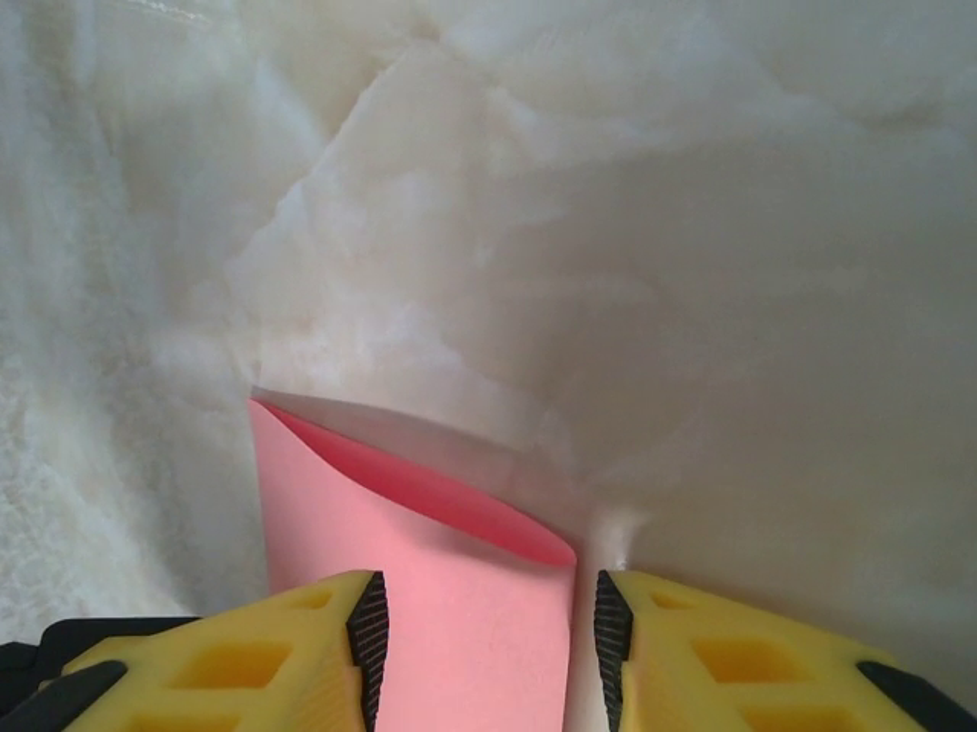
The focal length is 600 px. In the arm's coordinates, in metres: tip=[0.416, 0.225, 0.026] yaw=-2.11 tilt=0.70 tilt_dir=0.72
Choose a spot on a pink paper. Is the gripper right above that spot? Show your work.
Pink paper: pixel (480, 578)
Spot straight below the gripper: (542, 561)
Offset right in the picture ≈ -0.014 m
Offset up in the picture ≈ -0.010 m
Picture right, in the arm's axes = (cos(yaw), sin(yaw)) = (cos(-2.11), sin(-2.11)) = (-0.513, -0.858)
Picture up, in the arm's axes = (-sin(yaw), cos(yaw)) = (0.858, -0.513)
Move = offset right × picture right + offset up × picture up = -0.014 × (-0.513, -0.858) + (-0.010) × (0.858, -0.513) = (-0.001, 0.017) m
Target = tip + move = (0.416, 0.225) + (-0.001, 0.017) = (0.415, 0.242) m
Distance to move = √((-0.001)² + 0.017²) = 0.017 m
Lined up (within 0.02 m)? 0.017 < 0.02, so yes
